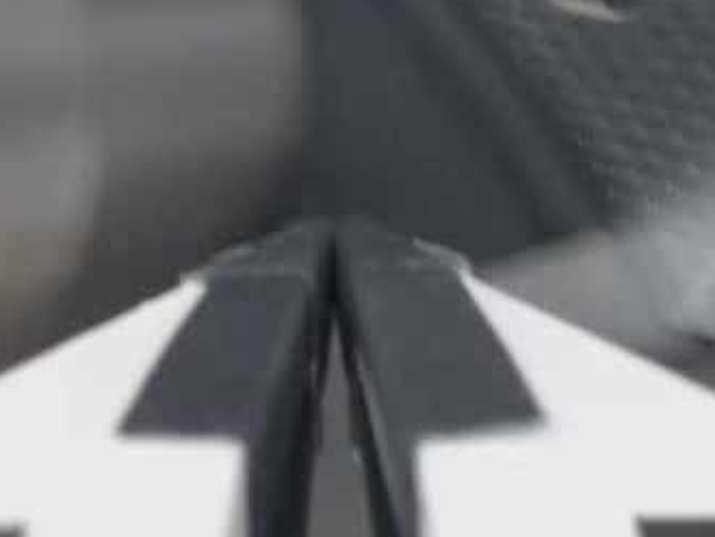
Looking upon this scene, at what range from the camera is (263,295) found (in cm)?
9.3

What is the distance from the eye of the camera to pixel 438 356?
0.08m

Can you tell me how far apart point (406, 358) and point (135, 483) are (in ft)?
0.07

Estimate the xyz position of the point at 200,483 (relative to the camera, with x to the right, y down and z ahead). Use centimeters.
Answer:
(-0.7, 1.0, 6.5)

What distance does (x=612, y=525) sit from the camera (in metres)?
0.06

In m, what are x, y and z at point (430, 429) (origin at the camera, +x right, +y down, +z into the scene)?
(0.004, 0.008, 0.072)

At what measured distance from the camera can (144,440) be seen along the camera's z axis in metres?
0.07

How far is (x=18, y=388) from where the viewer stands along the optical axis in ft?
0.25

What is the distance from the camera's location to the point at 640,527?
6.3 cm

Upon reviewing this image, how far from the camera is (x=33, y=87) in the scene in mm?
185

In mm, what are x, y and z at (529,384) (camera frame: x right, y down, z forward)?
(10, 6, 77)

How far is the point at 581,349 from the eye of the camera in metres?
0.08

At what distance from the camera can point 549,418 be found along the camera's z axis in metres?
0.07
